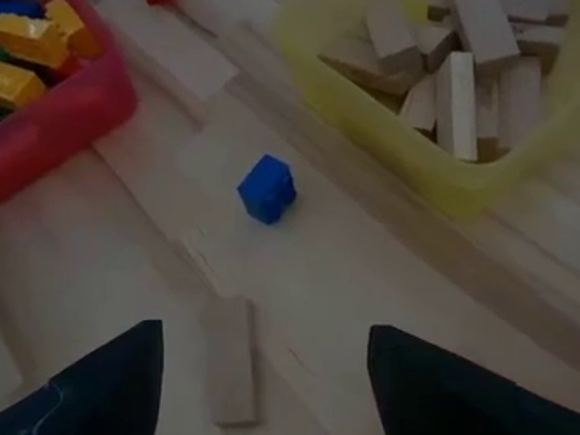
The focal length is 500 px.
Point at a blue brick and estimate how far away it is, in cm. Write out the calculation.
Location: (265, 190)
Endpoints: (250, 214), (287, 164)
Apparent span = sqrt((287 - 250)^2 + (214 - 164)^2) = 62 px
True span: about 4.1 cm
Distance from the camera = focal length * true span / apparent span = 500 * 4.1 / 62 = 33.1 cm
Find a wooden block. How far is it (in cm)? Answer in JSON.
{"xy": [231, 359], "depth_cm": 29.4}
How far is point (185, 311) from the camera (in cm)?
33.0
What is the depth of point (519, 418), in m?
0.06
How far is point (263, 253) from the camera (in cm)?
33.3
